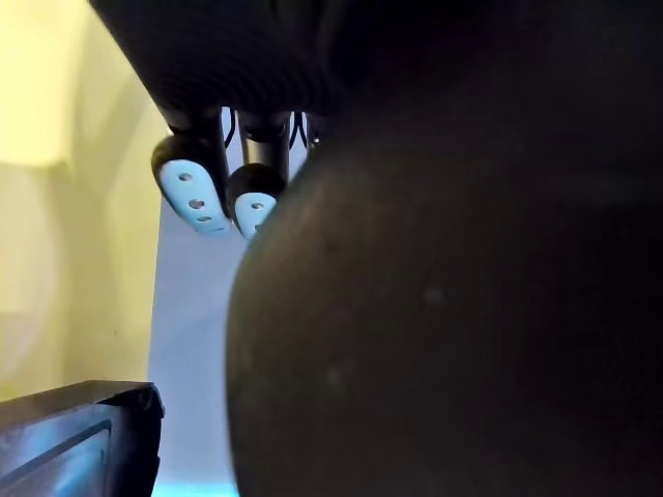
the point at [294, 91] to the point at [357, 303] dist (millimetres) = 50
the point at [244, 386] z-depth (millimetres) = 71
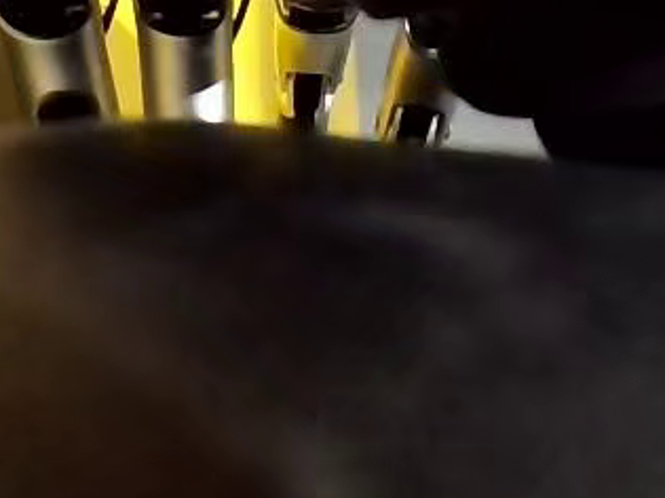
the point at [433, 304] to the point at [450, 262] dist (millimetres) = 6
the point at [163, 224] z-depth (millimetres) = 77
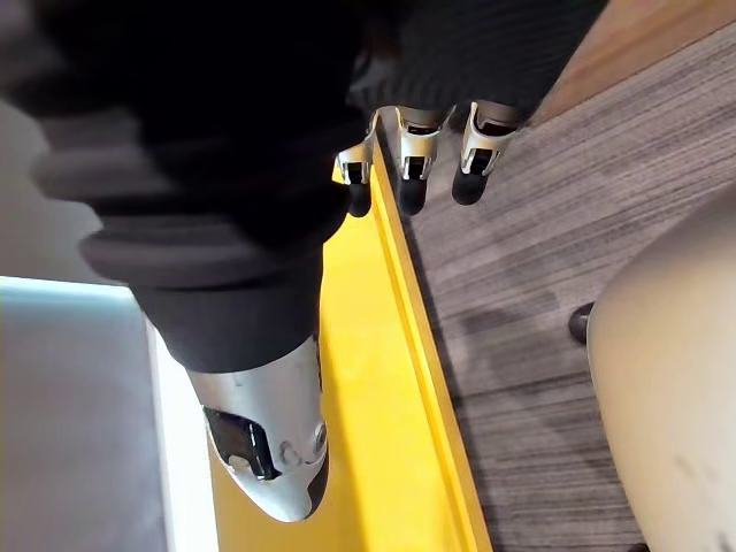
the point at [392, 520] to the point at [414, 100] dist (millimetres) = 509
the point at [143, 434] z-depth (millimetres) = 839
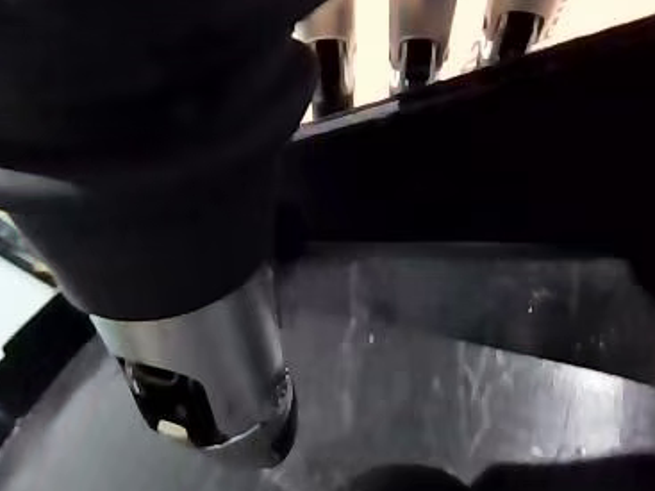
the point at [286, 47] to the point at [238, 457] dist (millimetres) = 68
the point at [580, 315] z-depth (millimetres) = 97
